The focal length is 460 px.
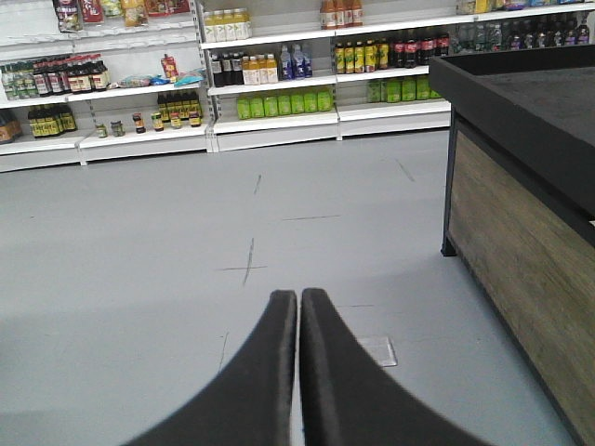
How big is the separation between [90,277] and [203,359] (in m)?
0.770

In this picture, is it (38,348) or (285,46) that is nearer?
(38,348)

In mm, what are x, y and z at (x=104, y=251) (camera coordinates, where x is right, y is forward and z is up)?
(-867, 2104, -193)

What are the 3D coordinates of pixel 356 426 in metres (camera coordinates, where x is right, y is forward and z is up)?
(0.008, 0.062, -0.029)

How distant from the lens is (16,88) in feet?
10.510

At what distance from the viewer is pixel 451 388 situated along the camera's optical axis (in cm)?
123.7

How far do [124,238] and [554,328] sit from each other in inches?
72.31

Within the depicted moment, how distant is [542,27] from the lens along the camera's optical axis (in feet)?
10.201

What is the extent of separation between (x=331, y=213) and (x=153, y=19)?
6.702 feet

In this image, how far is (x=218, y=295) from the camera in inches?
67.73

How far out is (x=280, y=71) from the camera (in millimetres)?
3239

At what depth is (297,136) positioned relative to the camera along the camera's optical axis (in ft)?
10.648

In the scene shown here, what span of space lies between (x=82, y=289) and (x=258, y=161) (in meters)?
1.469

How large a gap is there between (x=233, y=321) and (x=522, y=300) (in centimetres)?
89.5

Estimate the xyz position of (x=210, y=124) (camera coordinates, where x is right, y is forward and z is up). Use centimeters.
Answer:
(-62.5, 339.0, 62.6)

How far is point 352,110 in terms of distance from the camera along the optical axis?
3.370 metres

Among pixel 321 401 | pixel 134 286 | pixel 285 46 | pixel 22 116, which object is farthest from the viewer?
pixel 22 116

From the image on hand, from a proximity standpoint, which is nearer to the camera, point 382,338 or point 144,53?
point 382,338

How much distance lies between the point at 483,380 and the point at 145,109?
305.9cm

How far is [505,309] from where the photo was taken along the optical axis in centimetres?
126.7

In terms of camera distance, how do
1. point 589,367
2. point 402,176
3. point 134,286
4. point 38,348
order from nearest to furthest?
point 589,367 → point 38,348 → point 134,286 → point 402,176

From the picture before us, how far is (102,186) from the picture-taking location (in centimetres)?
286.8
